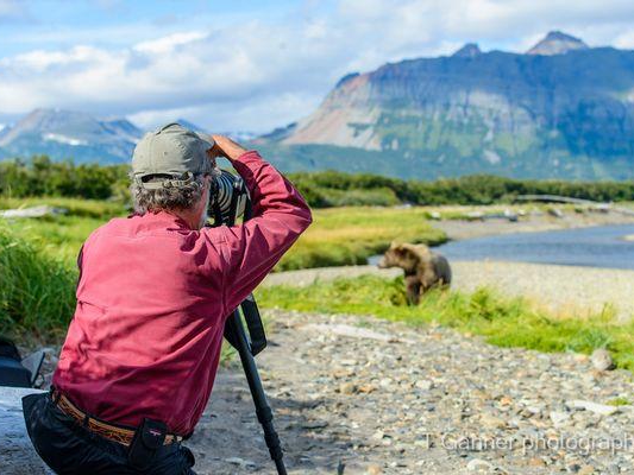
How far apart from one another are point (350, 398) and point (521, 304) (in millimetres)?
6497

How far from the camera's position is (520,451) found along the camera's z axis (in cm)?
624

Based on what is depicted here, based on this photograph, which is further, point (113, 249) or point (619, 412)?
point (619, 412)

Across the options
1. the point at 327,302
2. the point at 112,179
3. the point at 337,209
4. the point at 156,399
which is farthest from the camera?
the point at 337,209

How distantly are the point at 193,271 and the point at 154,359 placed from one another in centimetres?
31

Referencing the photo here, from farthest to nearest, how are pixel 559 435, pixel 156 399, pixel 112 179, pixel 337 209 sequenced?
1. pixel 337 209
2. pixel 112 179
3. pixel 559 435
4. pixel 156 399

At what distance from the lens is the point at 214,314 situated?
280 centimetres

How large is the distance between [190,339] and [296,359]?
21.1 feet

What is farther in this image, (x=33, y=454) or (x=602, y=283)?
(x=602, y=283)

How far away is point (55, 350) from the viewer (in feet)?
24.7

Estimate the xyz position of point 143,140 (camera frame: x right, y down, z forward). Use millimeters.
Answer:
(-584, -326, 2875)

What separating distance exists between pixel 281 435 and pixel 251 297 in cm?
327

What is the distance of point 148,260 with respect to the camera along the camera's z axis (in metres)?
2.75

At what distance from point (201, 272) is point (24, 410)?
0.94m

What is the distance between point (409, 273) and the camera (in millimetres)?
14842

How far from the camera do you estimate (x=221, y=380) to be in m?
7.73

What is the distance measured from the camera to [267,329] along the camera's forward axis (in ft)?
34.3

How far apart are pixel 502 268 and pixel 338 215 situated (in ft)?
104

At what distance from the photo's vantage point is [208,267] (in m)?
2.73

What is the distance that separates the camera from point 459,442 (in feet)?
21.1

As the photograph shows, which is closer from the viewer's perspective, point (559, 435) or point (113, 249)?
point (113, 249)

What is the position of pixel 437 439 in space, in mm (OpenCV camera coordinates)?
(911, 1538, 6471)

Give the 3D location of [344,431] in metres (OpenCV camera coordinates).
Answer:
(0.21, 1.50, 6.58)
